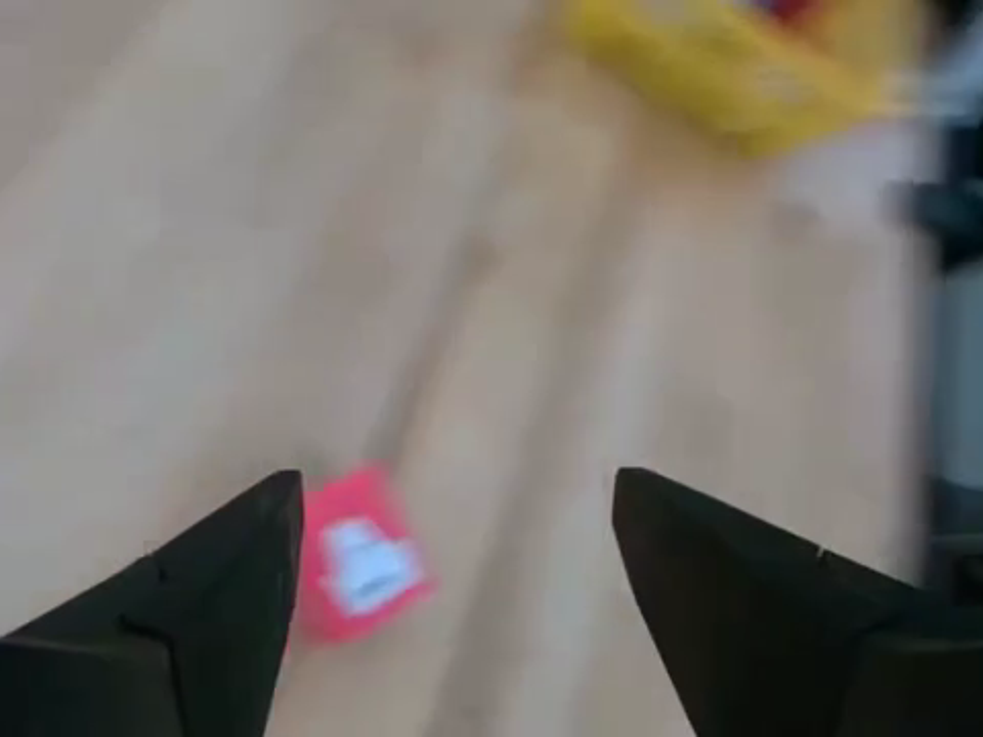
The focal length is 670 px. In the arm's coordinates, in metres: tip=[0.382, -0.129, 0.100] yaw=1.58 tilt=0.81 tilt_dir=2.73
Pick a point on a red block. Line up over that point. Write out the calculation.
Red block: at (357, 574)
Spot straight below the gripper: (324, 544)
Gap right in the image ≈ 0.008 m
Gap up in the image ≈ -0.007 m
Image right, in the arm's axes = (cos(yaw), sin(yaw)) = (cos(1.58), sin(1.58)) = (-0.009, 1.000)
Image up, in the arm's axes = (-sin(yaw), cos(yaw)) = (-1.000, -0.009)
Move = gap right × image right + gap up × image up = 0.008 × (-0.009, 1.000) + (-0.007) × (-1.000, -0.009) = (0.007, 0.008) m
Goal = tip + move = (0.382, -0.129) + (0.007, 0.008) = (0.389, -0.121) m
Length of the move = √(0.007² + 0.008²) = 0.011 m
Lined up already (within 0.02 m)? 0.011 < 0.02, so yes
